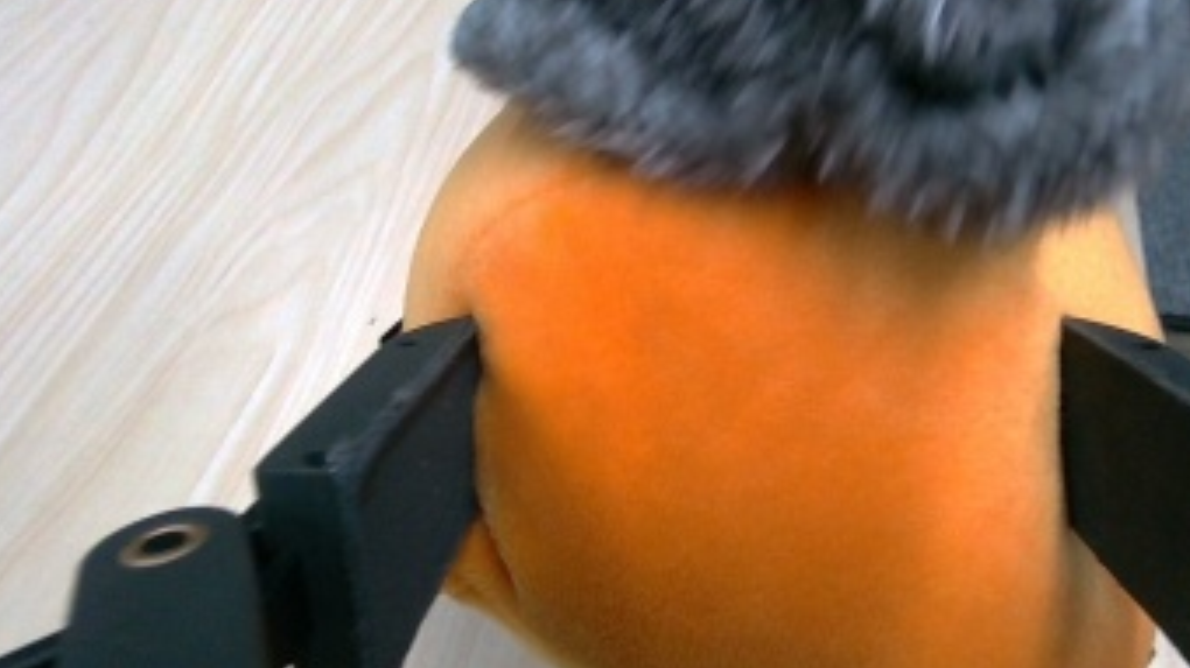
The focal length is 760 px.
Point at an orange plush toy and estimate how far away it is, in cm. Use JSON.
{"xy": [771, 239], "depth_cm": 7.8}
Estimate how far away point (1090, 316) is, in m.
0.09
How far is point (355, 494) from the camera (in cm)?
6.3
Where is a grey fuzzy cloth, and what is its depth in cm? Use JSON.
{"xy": [880, 47], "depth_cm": 7.7}
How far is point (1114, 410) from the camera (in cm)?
7.9
